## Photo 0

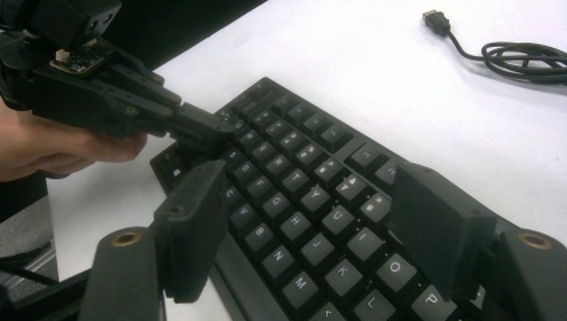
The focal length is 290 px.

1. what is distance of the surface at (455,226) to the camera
7.1 centimetres
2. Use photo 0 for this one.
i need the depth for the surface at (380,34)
29.4 centimetres
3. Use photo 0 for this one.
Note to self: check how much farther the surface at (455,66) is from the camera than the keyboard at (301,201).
6.7 centimetres
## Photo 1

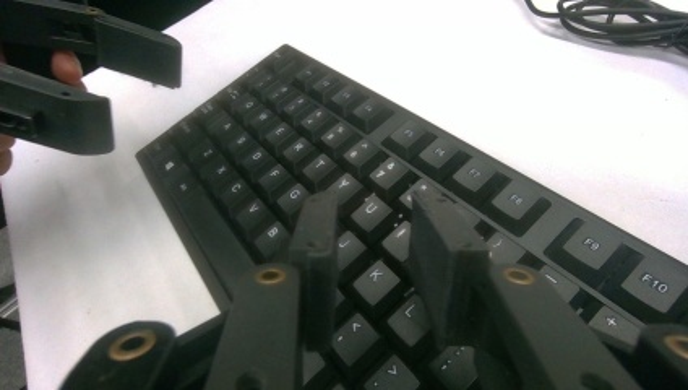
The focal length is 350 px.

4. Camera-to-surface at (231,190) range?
17.8 centimetres
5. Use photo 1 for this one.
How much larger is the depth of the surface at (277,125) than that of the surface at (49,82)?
8.0 centimetres
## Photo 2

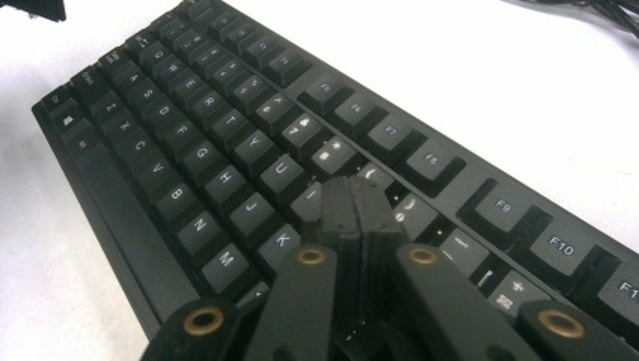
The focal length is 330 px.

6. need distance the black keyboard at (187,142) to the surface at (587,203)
16.4 centimetres
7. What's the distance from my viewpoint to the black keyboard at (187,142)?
14.6 centimetres
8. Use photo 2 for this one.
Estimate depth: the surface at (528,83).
15.5 centimetres
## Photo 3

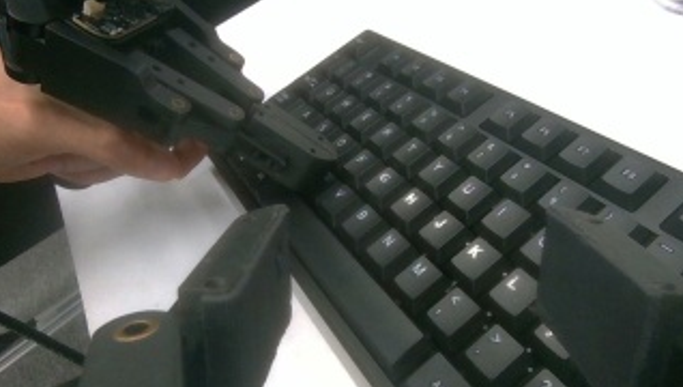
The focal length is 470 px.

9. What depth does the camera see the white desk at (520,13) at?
28.7 centimetres
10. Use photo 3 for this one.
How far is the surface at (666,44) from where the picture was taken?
22.4 centimetres
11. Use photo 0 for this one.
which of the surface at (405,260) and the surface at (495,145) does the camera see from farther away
The surface at (495,145)
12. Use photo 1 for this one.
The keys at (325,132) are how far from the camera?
18.7 centimetres
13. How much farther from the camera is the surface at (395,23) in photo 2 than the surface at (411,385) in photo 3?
5.4 centimetres
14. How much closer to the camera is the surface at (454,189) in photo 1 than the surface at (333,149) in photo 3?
7.2 centimetres
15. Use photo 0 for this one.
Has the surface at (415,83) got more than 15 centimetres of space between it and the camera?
Yes
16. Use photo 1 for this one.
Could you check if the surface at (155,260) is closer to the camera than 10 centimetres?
No
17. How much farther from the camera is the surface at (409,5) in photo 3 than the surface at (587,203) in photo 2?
22.0 centimetres
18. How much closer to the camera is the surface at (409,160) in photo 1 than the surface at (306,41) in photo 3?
19.9 centimetres
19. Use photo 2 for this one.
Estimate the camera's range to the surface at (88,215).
14.3 centimetres
